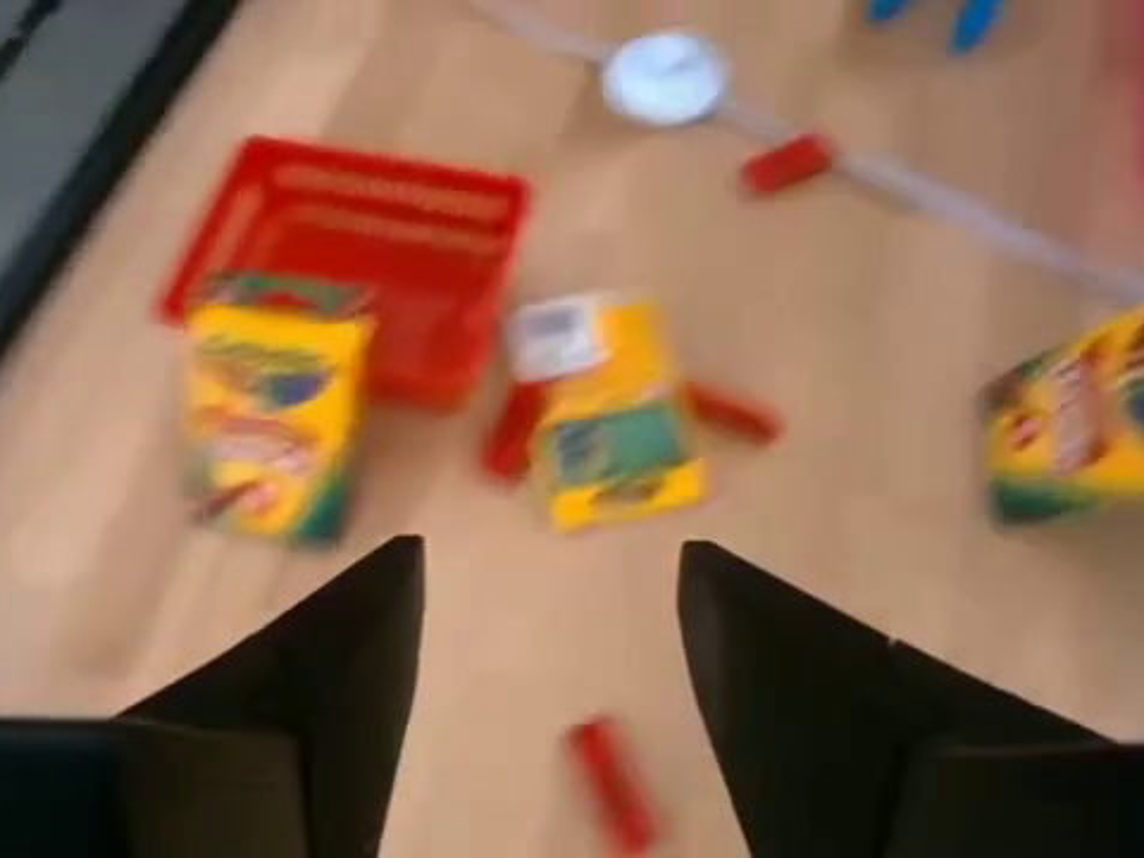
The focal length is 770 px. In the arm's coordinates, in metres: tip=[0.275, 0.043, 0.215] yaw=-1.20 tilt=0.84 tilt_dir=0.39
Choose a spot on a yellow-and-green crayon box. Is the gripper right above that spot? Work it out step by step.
Yellow-and-green crayon box: at (1107, 413)
Where the gripper would land: (516, 752)
Error right in the picture ≈ 0.234 m
Error up in the picture ≈ 0.115 m
Picture right, in the arm's axes = (cos(yaw), sin(yaw)) = (cos(-1.20), sin(-1.20)) = (0.362, -0.932)
Picture up, in the arm's axes = (-sin(yaw), cos(yaw)) = (0.932, 0.362)
Move = error right × picture right + error up × picture up = 0.234 × (0.362, -0.932) + 0.115 × (0.932, 0.362) = (0.192, -0.176) m
Goal = tip + move = (0.275, 0.043) + (0.192, -0.176) = (0.467, -0.133) m
Distance to move = √(0.192² + (-0.176)²) = 0.260 m
Lined up (within 0.02 m)? 0.260 ≥ 0.02, so no
